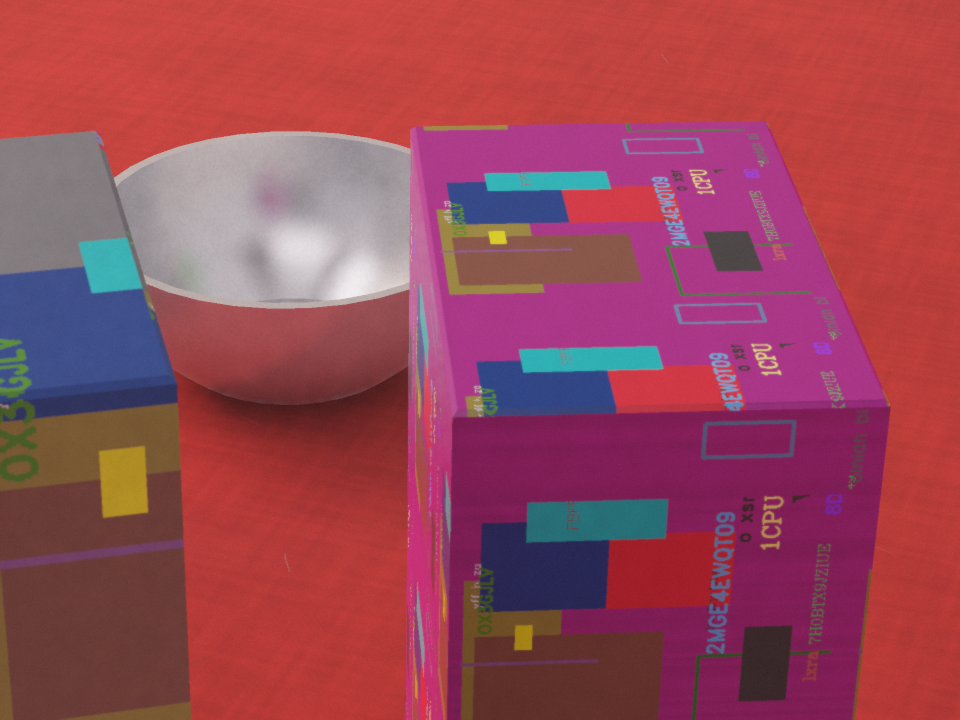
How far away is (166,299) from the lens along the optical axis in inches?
25.72

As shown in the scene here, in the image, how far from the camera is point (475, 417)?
0.37 metres

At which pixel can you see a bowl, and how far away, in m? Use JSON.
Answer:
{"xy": [277, 250], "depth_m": 0.739}

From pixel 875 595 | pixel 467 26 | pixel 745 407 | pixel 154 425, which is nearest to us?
pixel 154 425

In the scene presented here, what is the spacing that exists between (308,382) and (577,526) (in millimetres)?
294

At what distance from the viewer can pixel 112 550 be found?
30.0 centimetres

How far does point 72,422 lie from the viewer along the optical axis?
29.0 cm

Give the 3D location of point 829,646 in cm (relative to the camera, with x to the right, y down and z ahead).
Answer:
(5.3, 4.3, 39.3)

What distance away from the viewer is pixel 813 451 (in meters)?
0.38

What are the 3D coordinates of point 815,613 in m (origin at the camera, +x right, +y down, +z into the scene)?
(0.050, 0.038, 0.390)

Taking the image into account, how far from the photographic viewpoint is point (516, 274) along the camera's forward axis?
0.40 m

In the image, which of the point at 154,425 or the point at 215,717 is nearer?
the point at 154,425

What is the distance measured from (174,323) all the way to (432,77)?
0.832 feet

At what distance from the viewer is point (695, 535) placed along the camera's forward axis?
38.1 cm

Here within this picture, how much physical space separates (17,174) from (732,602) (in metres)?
0.13

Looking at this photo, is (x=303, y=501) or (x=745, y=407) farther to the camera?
(x=303, y=501)

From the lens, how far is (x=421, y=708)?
0.46 meters

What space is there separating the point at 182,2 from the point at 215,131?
114 millimetres
